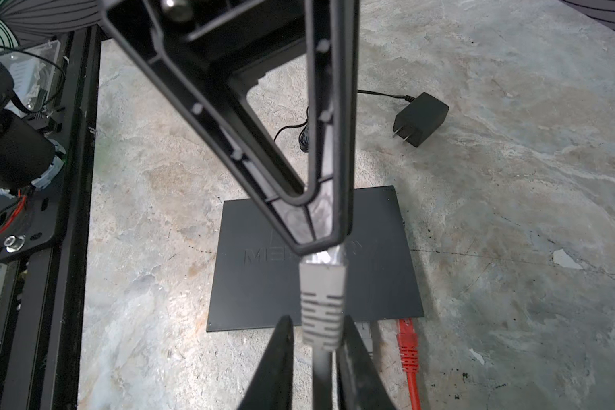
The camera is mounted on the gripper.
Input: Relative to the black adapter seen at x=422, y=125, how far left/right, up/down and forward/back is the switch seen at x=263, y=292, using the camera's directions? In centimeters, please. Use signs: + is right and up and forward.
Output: (-15.2, -13.3, -7.5)
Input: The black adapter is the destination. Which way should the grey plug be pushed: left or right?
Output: right
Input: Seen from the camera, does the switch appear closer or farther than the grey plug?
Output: farther
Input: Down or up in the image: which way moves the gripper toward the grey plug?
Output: up
